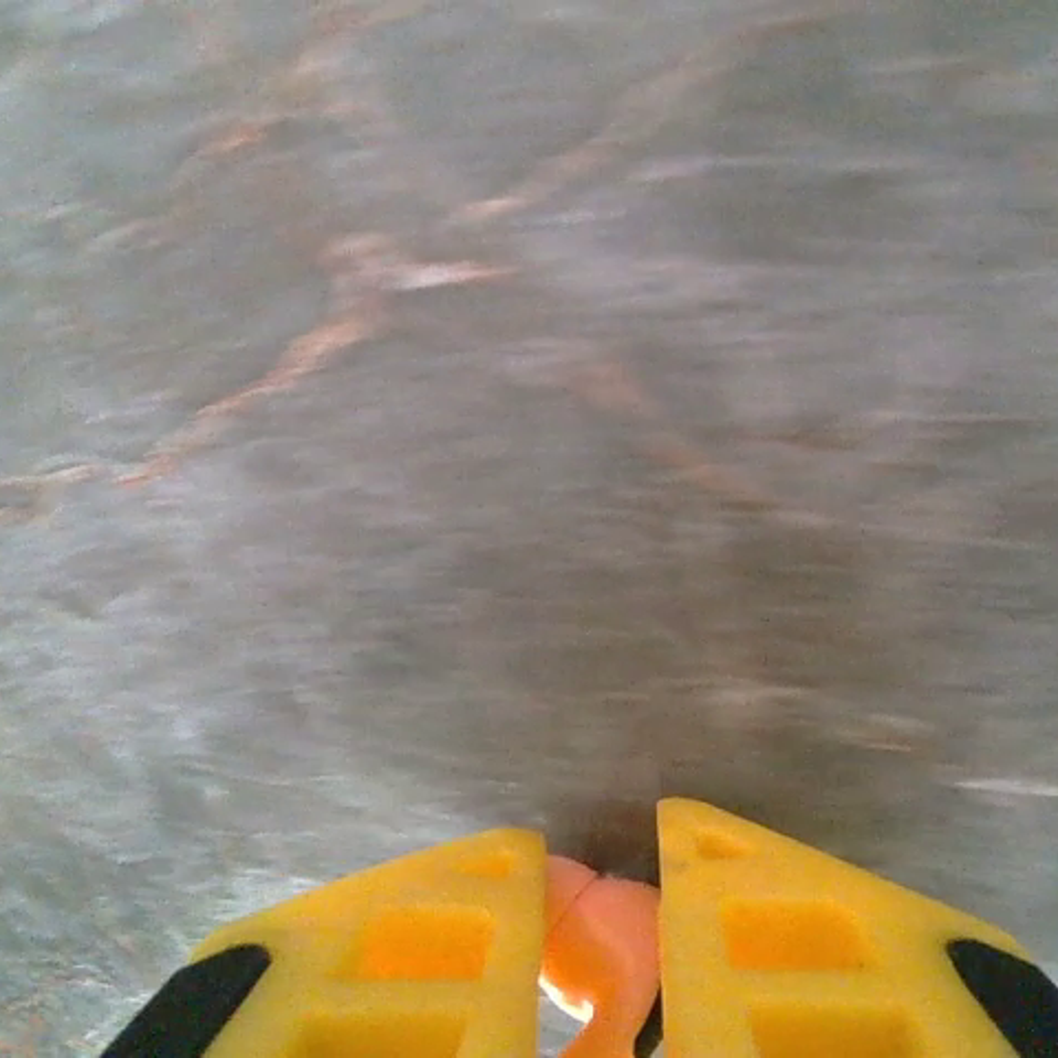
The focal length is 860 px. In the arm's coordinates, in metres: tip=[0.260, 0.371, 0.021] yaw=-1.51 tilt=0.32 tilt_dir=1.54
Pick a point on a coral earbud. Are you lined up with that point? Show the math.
Coral earbud: pixel (596, 959)
Spot straight below the gripper: (605, 845)
Error right in the image: about 0.003 m
Error up in the image: about -0.005 m
Image right, in the arm's axes = (cos(yaw), sin(yaw)) = (cos(-1.51), sin(-1.51)) = (0.061, -0.998)
Image up, in the arm's axes = (-sin(yaw), cos(yaw)) = (0.998, 0.061)
Move = error right * image right + error up * image up = 0.003 * (0.061, -0.998) + (-0.005) * (0.998, 0.061) = (-0.005, -0.003) m
Target = tip + move = (0.260, 0.371) + (-0.005, -0.003) = (0.255, 0.368) m
Length of the move = sqrt((-0.005)^2 + (-0.003)^2) = 0.006 m
Lined up (within 0.02 m)? 0.006 < 0.02, so yes
